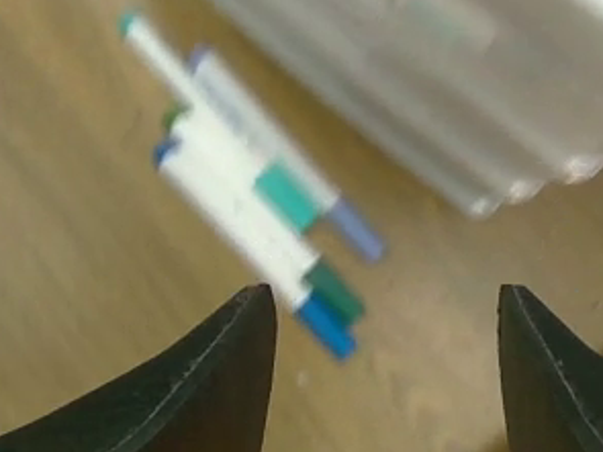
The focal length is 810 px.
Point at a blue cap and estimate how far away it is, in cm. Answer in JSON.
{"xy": [317, 318], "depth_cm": 35.1}
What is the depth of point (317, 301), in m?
0.35
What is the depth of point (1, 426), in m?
0.34
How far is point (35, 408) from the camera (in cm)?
33.8
